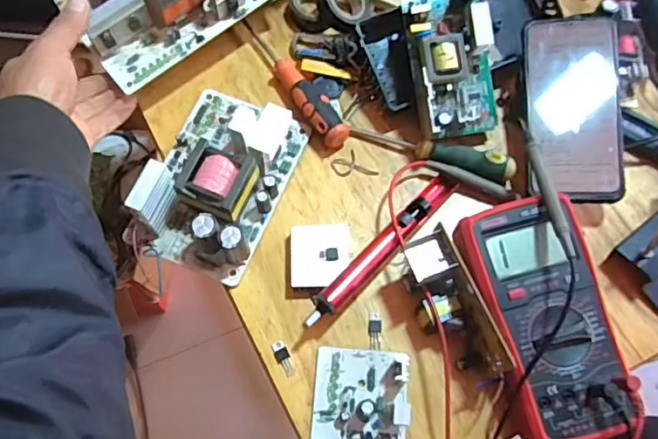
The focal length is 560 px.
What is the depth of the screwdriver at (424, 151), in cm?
49.4
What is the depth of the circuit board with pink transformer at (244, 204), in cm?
47.6
